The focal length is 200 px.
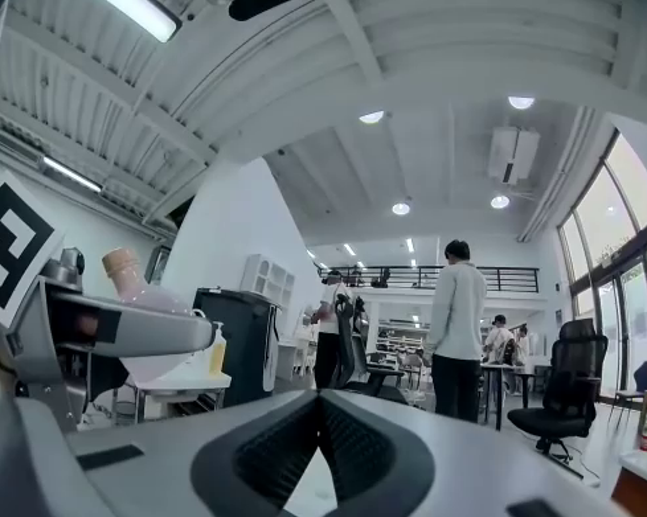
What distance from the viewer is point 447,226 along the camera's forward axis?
596.8 cm

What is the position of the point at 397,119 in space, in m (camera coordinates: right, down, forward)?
(1.777, -3.424, 4.383)

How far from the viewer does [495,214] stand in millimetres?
5277

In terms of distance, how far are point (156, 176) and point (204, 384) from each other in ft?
10.780

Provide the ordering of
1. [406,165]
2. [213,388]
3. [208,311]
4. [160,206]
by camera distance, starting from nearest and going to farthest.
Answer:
1. [213,388]
2. [208,311]
3. [160,206]
4. [406,165]

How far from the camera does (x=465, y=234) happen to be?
567.5 cm

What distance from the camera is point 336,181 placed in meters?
6.602

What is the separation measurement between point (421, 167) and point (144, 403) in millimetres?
6820

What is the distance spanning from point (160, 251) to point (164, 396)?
9.372ft

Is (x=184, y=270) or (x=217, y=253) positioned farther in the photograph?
(x=217, y=253)

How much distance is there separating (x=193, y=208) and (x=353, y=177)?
5547mm

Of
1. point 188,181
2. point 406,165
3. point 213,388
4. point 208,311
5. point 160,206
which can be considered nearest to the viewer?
point 213,388

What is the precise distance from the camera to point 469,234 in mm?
5615

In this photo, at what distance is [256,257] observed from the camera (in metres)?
2.999

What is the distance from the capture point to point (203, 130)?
1.866 meters

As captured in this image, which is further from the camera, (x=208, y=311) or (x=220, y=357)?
(x=208, y=311)

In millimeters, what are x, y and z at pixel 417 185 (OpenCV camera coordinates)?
(2903, -2330, 5929)

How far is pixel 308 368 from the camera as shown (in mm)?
4143

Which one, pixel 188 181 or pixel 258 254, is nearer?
pixel 188 181

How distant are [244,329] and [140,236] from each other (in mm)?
4170

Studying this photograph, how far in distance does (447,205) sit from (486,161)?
1.955 metres

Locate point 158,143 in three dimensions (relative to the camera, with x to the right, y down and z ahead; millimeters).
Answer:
(-2046, -1543, 1987)

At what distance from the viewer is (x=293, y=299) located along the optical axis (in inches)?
150.22
